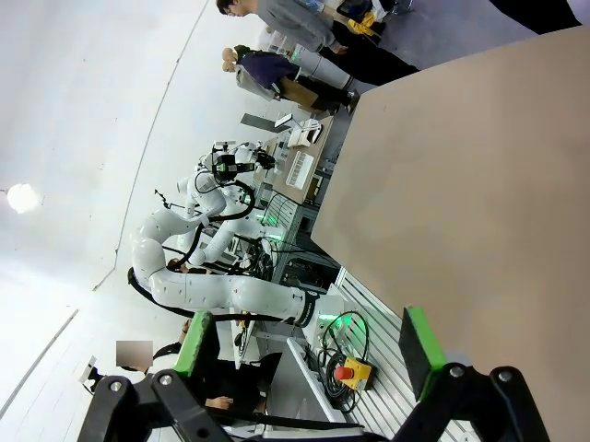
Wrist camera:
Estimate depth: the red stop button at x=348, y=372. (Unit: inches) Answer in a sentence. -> From the viewpoint of this photo, the red stop button at x=348, y=372 is 33.1 inches away.
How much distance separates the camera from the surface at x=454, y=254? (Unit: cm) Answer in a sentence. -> Measured from the camera, the surface at x=454, y=254 is 53.7 centimeters away.
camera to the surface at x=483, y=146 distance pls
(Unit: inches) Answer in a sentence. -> The range from the camera to the surface at x=483, y=146 is 21.0 inches.
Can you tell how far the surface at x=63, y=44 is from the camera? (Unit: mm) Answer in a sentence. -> In this image, the depth of the surface at x=63, y=44 is roughly 2699 millimeters.
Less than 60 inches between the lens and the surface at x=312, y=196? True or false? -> False
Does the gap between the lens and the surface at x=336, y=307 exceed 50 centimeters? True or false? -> True
